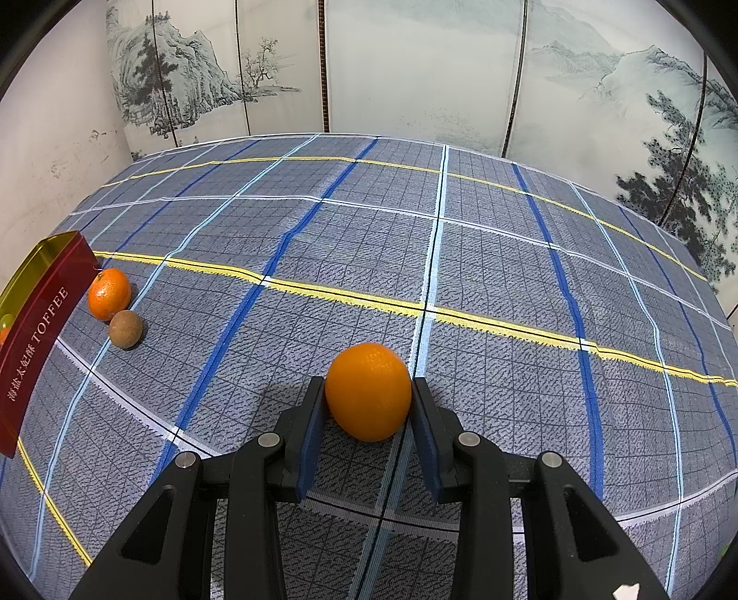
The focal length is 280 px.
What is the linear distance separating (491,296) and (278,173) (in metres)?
0.264

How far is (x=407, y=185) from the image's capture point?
0.855 ft

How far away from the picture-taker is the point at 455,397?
0.125 metres

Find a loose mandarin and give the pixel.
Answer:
(110, 293)

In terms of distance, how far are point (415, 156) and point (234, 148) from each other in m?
0.301

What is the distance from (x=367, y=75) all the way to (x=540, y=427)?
2.593 feet

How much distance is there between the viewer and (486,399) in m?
0.124

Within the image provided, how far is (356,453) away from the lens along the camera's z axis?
10.9cm

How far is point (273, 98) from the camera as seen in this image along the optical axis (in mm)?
721

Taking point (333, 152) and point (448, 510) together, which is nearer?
point (448, 510)

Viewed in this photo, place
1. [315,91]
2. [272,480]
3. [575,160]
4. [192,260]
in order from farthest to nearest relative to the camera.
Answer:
[315,91]
[575,160]
[192,260]
[272,480]

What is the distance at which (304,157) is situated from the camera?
0.323m

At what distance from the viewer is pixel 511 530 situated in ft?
0.136

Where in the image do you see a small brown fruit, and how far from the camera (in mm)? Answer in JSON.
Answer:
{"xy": [126, 328], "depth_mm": 128}

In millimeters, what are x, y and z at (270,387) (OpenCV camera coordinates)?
(-46, 36, 128)

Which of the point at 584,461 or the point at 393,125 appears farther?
the point at 393,125

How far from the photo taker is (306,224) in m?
0.214

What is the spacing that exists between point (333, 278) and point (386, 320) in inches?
1.79

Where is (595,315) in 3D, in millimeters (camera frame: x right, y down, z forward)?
(165, 1, 155)
